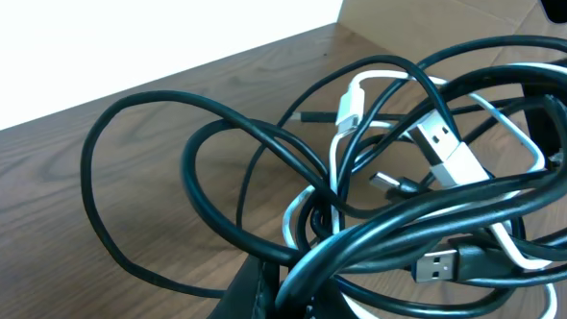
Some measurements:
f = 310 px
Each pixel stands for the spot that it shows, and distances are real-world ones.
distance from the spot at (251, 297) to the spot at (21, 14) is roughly 44.9 cm
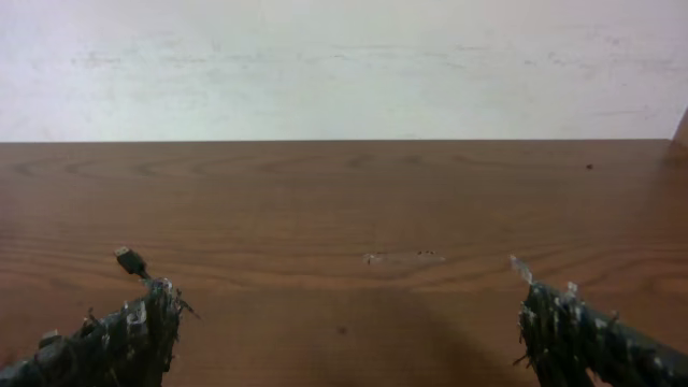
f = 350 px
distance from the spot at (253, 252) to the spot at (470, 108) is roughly 43.1 cm
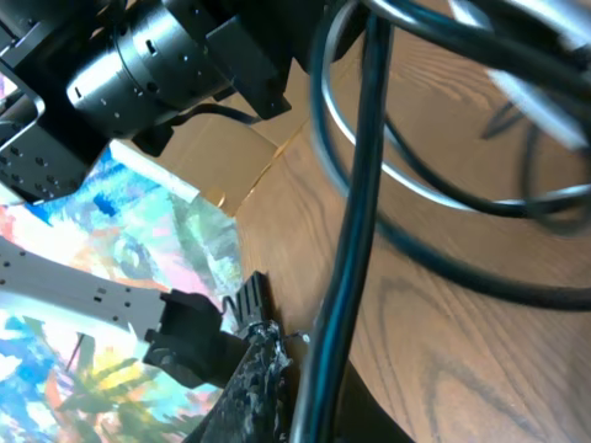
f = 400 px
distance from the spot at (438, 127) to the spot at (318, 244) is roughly 22.9 cm
